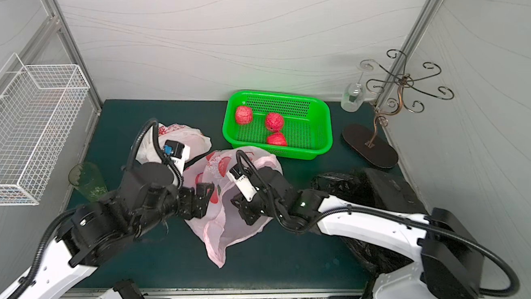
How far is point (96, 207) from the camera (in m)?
0.460
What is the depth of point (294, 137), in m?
1.121
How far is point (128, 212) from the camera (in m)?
0.450
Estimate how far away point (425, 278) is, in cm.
45.9
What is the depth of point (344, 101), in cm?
98.6
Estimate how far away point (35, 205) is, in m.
0.601
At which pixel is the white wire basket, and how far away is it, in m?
(34, 109), 0.779 m
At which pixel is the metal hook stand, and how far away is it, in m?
(405, 83), 0.858 m
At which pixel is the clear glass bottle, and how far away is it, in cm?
(353, 98), 97.8 cm
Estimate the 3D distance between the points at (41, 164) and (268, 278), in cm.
63.2
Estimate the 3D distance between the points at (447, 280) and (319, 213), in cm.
21.0
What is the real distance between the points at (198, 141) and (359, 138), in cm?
59.7
